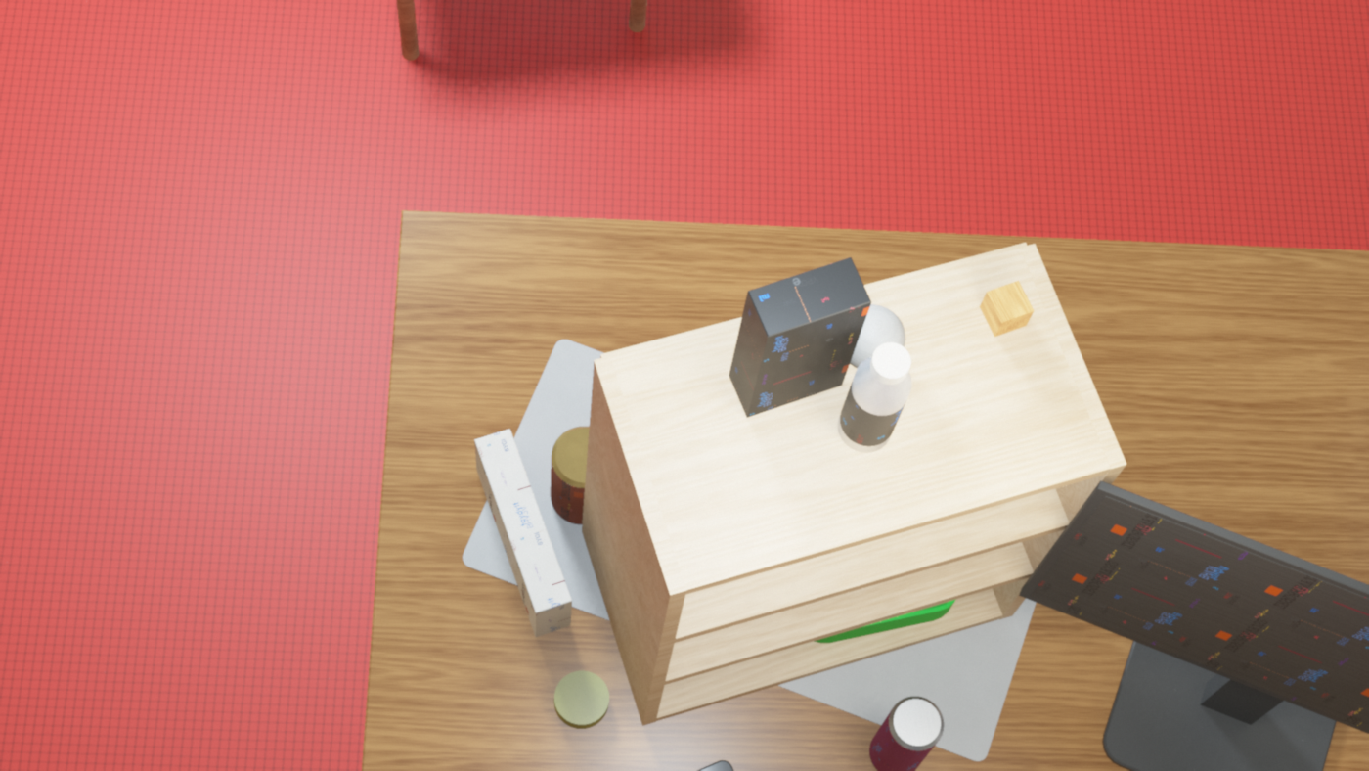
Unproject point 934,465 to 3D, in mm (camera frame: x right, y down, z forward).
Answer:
(209, 67, 1755)

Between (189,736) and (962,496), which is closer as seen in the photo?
(962,496)

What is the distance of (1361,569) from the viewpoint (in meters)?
2.231

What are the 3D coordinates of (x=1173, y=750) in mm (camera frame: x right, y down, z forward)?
(496, 370, 2131)

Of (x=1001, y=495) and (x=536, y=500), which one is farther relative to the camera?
(x=536, y=500)

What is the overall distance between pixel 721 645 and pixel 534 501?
0.254 metres

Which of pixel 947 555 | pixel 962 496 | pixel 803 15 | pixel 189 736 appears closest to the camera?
pixel 962 496

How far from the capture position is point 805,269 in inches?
91.42

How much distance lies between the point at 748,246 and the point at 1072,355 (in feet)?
1.975

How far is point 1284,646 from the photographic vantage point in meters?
1.907

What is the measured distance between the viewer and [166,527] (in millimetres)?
3129

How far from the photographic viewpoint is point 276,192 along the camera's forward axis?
335.4 centimetres

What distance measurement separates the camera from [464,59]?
347.2 cm

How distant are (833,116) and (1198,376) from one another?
1290mm

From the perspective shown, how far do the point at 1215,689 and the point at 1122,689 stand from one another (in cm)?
9.7

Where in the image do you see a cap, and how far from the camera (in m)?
[581,700], 2.100 m

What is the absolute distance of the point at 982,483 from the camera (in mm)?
1751

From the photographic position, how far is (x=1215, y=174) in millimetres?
3485
